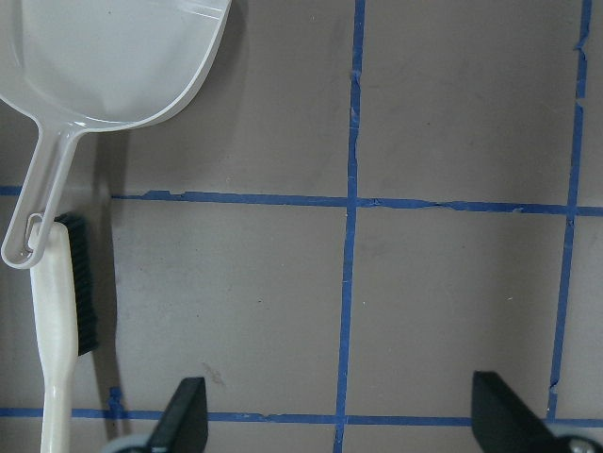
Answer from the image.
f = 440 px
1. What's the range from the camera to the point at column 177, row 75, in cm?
43.2 cm.
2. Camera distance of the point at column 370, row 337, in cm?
47.0 cm.
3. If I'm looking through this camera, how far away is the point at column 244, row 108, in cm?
43.8 cm.
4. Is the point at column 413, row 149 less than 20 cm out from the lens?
No.
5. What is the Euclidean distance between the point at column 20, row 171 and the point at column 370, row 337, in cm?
40.0 cm.
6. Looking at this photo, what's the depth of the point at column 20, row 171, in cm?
44.0 cm.
